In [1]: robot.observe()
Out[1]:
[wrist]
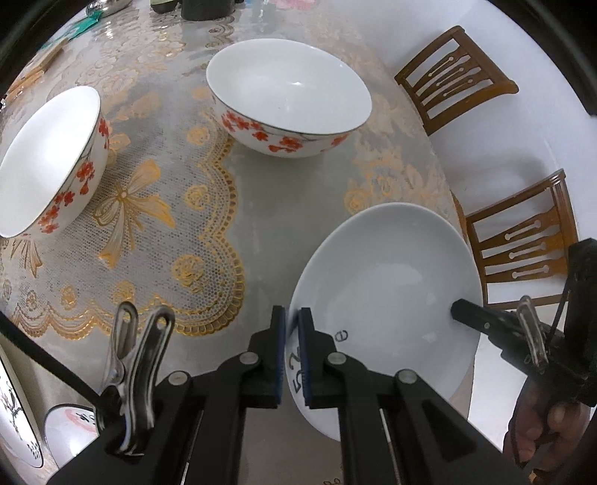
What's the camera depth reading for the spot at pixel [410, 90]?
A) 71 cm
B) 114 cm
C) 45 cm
A)
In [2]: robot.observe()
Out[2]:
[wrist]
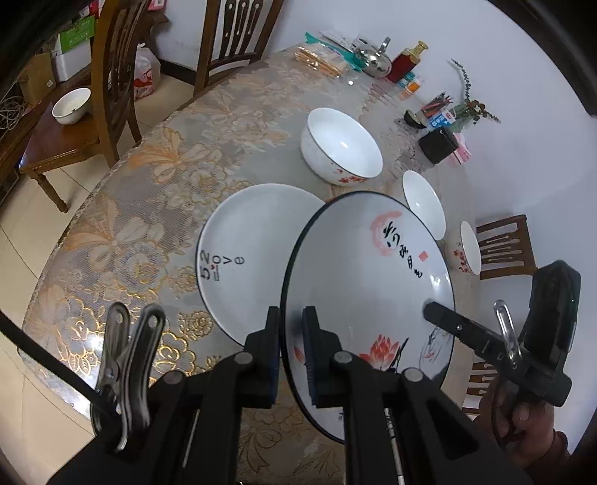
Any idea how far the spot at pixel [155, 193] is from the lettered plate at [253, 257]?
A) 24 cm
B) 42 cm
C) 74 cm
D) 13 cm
D)
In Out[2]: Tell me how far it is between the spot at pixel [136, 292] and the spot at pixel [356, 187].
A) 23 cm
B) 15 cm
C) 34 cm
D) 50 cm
C)
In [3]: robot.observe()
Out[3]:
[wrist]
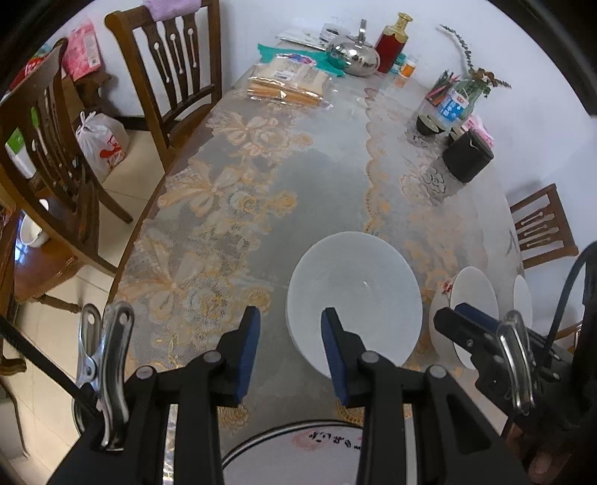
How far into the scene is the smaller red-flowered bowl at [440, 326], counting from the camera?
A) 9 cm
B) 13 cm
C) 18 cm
B)
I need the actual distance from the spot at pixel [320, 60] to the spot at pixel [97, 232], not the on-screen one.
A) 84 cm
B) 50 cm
A)
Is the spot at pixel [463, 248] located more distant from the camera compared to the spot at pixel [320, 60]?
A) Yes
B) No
B)
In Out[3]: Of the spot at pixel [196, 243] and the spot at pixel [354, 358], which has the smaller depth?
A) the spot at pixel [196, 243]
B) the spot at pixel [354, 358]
B)
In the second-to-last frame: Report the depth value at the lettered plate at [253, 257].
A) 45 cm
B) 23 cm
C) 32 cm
B)
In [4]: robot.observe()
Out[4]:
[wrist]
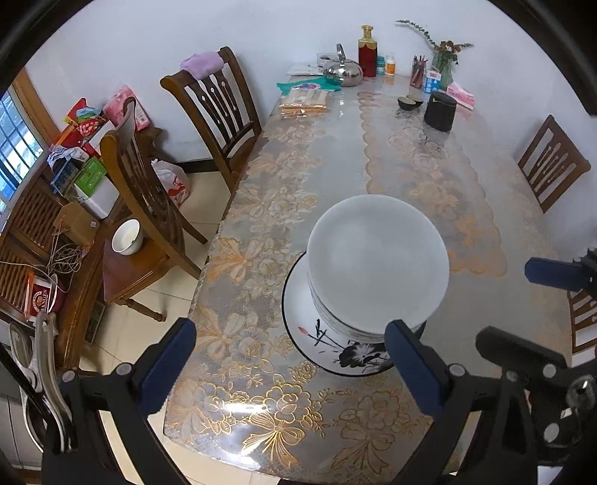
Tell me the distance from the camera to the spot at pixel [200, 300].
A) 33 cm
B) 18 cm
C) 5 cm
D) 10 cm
A)
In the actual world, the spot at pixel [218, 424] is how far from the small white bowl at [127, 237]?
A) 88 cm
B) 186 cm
A)
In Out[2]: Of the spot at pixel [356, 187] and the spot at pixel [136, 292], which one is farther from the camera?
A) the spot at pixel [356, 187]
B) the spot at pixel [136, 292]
A)
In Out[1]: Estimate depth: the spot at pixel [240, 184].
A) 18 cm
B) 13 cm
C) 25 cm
A)
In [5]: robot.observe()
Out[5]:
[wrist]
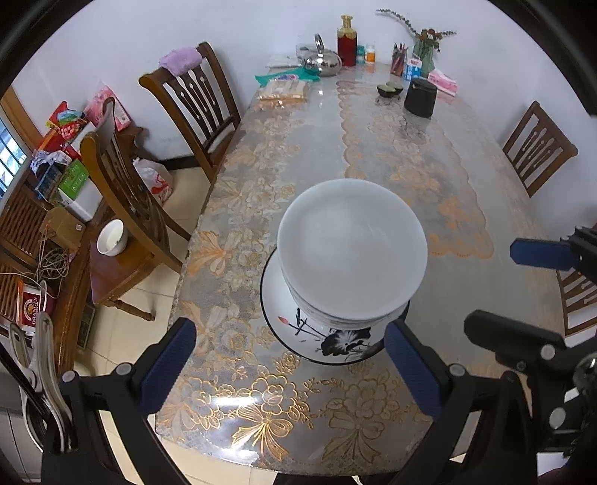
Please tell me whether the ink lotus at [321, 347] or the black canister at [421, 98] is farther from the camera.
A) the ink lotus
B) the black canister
B)
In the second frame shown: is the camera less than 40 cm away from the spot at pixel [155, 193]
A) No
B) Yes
B)
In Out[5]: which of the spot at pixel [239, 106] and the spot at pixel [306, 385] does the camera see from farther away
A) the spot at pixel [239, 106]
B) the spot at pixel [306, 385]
A)
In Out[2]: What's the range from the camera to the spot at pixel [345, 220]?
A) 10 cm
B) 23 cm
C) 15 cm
C)
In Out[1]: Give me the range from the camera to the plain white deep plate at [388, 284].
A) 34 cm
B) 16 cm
B)
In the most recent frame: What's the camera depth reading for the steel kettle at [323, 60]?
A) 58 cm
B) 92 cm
A)
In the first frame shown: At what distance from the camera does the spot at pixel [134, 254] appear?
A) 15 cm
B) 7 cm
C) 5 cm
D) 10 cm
A)
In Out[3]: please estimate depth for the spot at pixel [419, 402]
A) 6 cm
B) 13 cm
A)
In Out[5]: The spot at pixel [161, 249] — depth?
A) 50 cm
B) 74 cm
B)
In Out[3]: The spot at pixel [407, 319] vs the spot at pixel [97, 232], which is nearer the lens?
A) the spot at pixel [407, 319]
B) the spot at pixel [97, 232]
A)
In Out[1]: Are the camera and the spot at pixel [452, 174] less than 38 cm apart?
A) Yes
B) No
B)
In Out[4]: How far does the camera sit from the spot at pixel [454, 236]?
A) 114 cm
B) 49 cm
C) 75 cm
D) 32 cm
D)
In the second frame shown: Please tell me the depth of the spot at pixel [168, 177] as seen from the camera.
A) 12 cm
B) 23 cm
B)
